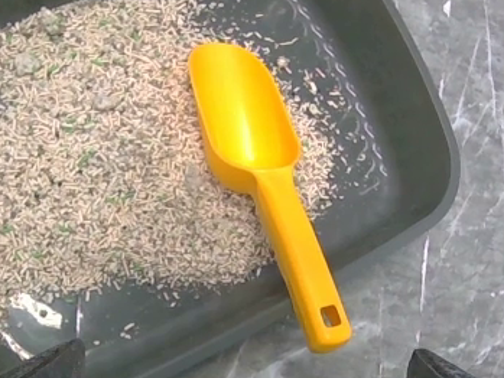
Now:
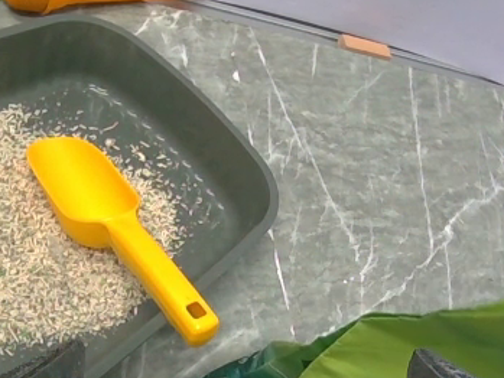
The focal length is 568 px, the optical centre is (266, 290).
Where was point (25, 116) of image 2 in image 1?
[198, 6]
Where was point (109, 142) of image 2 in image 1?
[282, 61]
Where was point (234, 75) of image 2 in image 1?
[445, 6]
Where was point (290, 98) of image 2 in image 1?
[501, 51]
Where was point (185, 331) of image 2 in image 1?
[312, 335]
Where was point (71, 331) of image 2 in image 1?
[185, 277]
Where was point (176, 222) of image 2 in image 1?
[330, 178]
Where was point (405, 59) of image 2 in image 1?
out of view
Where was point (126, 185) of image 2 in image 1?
[288, 123]
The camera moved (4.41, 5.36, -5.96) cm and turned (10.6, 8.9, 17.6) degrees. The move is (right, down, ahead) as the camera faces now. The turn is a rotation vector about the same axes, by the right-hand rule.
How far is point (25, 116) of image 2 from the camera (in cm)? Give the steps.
Match in image 1: (198, 6)
Lens distortion: small
Corrected for the turn = (198, 6) rotated by (-10.6, -8.9, -17.6) degrees = (49, 163)
Parallax in y = 163 − 116 = 47 px
Pixels from centre = 163 − 290 = -127 px
Depth = (focal length × move down − pixels from centre × move ahead) ÷ parallax = (568 × 5.36 − (-127) × (-5.96)) ÷ 47 = (3044.48 − 756.92) ÷ 47 = 2287.56 ÷ 47 = 48.7 cm
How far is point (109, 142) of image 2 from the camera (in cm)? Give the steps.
Match in image 1: (282, 61)
Lens distortion: small
Corrected for the turn = (282, 61) rotated by (-10.6, -8.9, -17.6) degrees = (144, 191)
Parallax in y = 191 − 142 = 49 px
Pixels from centre = 191 − 290 = -99 px
Depth = (focal length × move down − pixels from centre × move ahead) ÷ parallax = (568 × 5.36 − (-99) × (-5.96)) ÷ 49 = (3044.48 − 590.04) ÷ 49 = 2454.44 ÷ 49 = 50.1 cm
